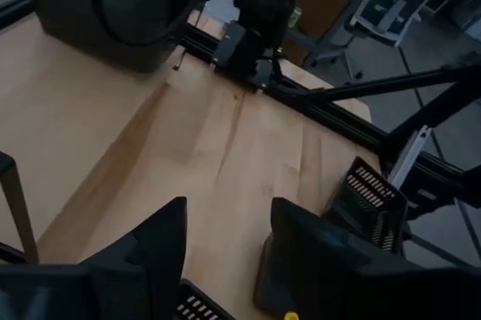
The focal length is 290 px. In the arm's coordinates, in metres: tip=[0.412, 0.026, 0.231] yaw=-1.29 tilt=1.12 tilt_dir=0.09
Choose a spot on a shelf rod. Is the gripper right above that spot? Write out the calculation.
Shelf rod: at (9, 178)
Where the gripper would land: below the picture
Gap right in the picture: about -0.097 m
Gap up in the picture: about 0.033 m
Picture right, in the arm's axes = (cos(yaw), sin(yaw)) = (cos(-1.29), sin(-1.29)) = (0.277, -0.961)
Picture up, in the arm's axes = (-sin(yaw), cos(yaw)) = (0.961, 0.277)
Move = gap right * picture right + gap up * picture up = -0.097 * (0.277, -0.961) + 0.033 * (0.961, 0.277) = (0.005, 0.102) m
Target = tip + move = (0.412, 0.026) + (0.005, 0.102) = (0.417, 0.128) m
Length of the move = sqrt(0.005^2 + 0.102^2) = 0.102 m
Lined up (within 0.02 m)? 0.102 >= 0.02, so no
